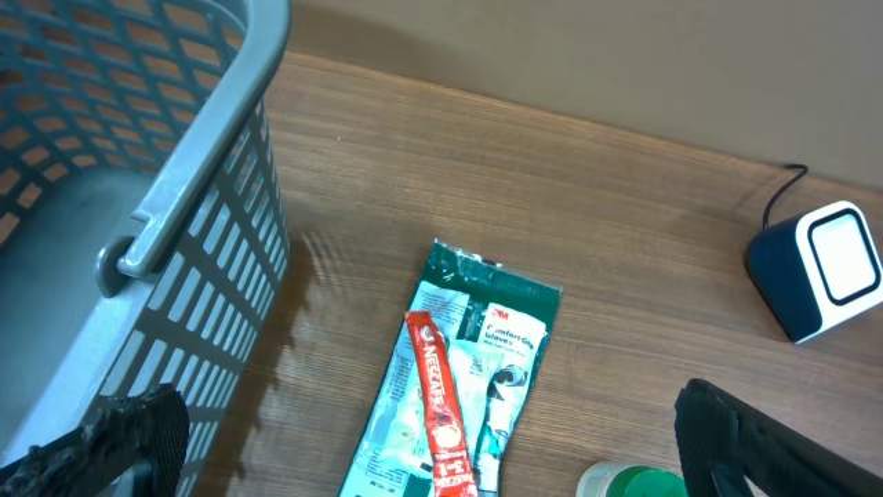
- Moving the orange pack at x=451, y=468 toward the grey basket at x=140, y=290: is that a move to the left or to the right in this view?
- left
- Answer up or down. In the frame, which way is the orange pack at x=451, y=468 from the grey basket at x=140, y=290?
- down
- With the orange pack at x=451, y=468 as the destination, does the grey basket at x=140, y=290 travel closer to the camera or farther from the camera?
- farther
